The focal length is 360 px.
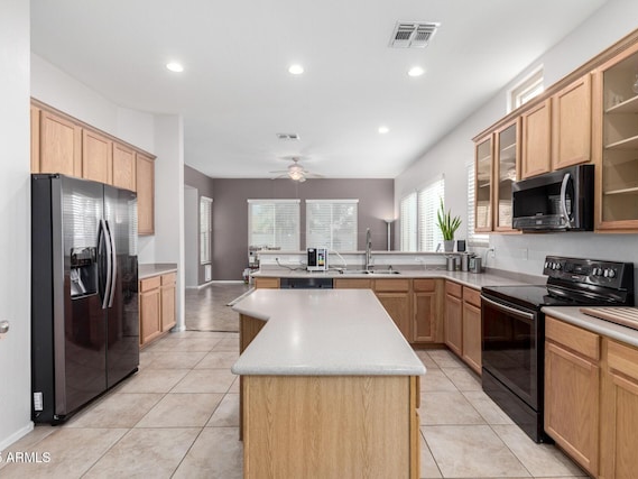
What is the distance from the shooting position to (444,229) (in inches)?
184

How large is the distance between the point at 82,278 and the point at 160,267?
207 cm

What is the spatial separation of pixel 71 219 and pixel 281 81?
2312 mm

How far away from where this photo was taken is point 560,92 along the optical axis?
7.93 feet

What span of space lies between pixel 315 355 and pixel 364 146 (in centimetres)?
557

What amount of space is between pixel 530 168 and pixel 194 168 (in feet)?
24.1

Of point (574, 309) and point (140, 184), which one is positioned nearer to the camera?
point (574, 309)

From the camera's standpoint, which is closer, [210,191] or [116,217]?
[116,217]

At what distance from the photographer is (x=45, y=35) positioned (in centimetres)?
293

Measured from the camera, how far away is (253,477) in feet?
4.06

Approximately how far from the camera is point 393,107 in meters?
4.39

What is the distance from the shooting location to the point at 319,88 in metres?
3.84

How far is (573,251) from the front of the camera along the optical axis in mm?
2687

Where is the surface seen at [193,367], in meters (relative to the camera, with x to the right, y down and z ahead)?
(-1.26, 1.29, 3.63)

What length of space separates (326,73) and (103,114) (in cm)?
271

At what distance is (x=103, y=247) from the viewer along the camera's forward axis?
284cm

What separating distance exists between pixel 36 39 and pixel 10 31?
814 mm

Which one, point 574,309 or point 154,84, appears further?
point 154,84

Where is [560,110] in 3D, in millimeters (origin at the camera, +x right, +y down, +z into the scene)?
(1675, -895, 2422)

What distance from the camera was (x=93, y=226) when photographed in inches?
109

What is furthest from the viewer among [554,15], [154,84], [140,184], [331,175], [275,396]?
[331,175]

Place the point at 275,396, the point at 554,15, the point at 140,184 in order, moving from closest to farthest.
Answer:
the point at 275,396 < the point at 554,15 < the point at 140,184

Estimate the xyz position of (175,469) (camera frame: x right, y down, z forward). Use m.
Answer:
(-0.81, 1.30, 2.05)
